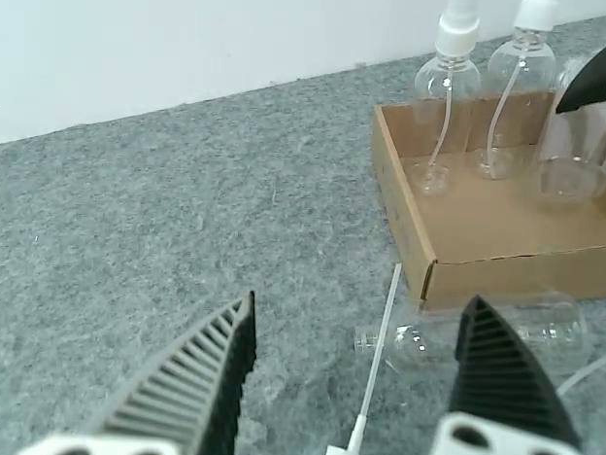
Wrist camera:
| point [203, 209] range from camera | 379 millimeters. |
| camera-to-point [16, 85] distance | 465 millimeters. |
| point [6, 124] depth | 489 millimeters. |
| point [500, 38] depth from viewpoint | 564 millimeters. |
